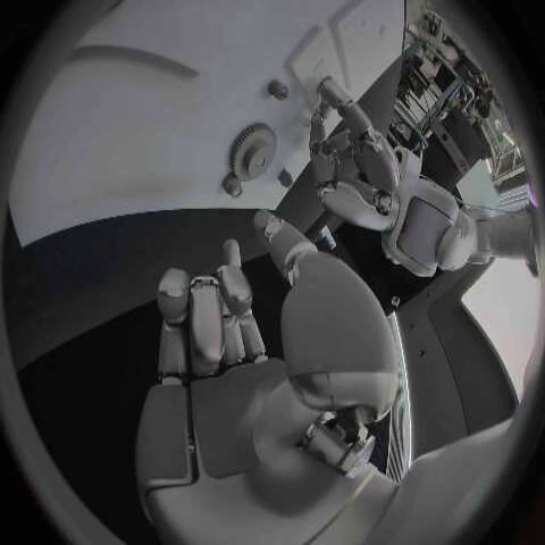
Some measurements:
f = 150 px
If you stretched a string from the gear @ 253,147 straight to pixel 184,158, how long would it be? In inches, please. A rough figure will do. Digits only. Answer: 3
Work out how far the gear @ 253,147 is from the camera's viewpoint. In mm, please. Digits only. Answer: 140
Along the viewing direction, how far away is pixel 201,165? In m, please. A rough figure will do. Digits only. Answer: 0.13
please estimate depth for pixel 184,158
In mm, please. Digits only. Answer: 112
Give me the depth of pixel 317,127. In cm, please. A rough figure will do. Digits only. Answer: 16
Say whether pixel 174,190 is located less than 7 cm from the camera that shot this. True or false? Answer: false
